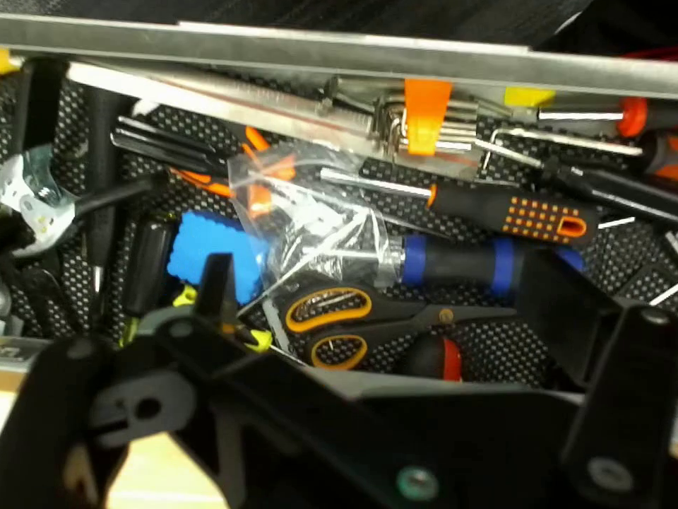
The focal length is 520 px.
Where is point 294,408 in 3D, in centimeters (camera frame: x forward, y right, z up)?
(7.9, -0.7, -2.4)

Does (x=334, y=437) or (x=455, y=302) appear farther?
(x=455, y=302)

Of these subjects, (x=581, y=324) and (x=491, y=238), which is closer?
(x=581, y=324)

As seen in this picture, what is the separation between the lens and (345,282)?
362 millimetres

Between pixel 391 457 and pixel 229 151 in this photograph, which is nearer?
pixel 391 457

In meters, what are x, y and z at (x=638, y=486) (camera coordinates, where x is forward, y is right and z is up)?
(0.067, 0.037, -0.029)

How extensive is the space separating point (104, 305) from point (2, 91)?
0.160m

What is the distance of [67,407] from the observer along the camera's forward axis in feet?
0.272

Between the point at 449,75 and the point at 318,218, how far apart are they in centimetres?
11.9

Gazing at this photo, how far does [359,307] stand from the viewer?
0.372 meters

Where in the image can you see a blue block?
[203,247]

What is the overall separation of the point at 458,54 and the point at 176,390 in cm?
24.9

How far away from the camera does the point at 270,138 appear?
33.6 centimetres

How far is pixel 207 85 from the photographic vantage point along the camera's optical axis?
31.6 cm

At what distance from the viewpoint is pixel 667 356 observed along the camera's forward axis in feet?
0.317

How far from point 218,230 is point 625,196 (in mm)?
253

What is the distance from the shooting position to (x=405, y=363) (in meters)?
0.381

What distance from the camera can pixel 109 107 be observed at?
322mm
